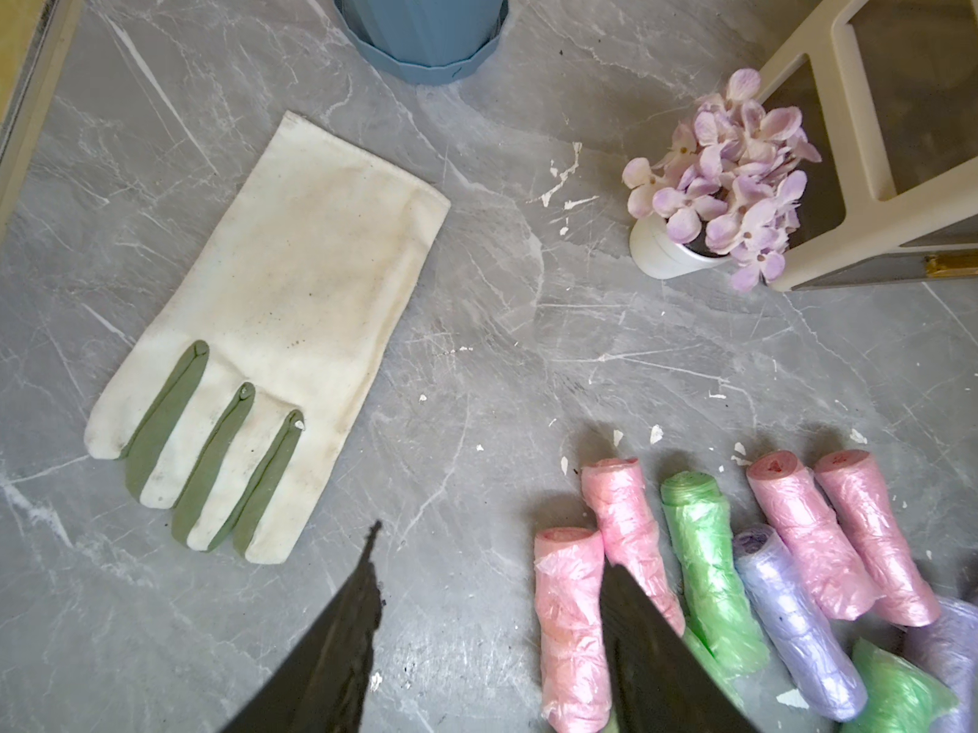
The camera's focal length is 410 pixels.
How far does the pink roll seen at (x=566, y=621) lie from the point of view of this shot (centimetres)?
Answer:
23.9 cm
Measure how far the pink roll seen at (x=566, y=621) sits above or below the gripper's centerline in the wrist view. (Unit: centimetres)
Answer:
14.9 cm down
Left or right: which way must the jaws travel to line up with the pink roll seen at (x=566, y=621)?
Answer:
right
